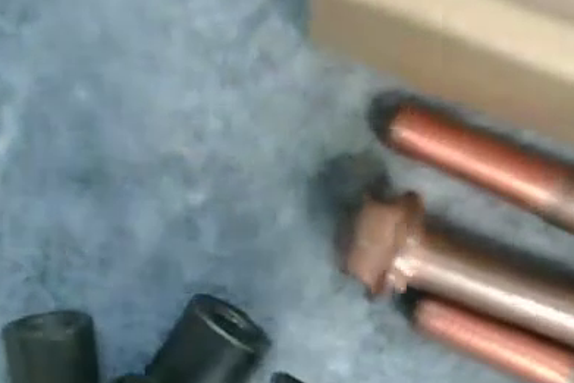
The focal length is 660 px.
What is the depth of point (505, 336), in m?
0.12
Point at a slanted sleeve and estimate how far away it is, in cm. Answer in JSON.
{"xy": [212, 344], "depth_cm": 12.2}
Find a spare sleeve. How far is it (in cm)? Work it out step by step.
Location: (49, 366)
Edge pixels: (9, 380), (99, 367)
Span in pixels = sqrt((99 - 9)^2 + (380 - 367)^2) = 91 px
True span: about 1.7 cm
Depth = focal length * true span / span in pixels = 660 * 1.7 / 91 = 12.3 cm
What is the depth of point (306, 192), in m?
0.12
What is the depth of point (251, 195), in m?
0.13
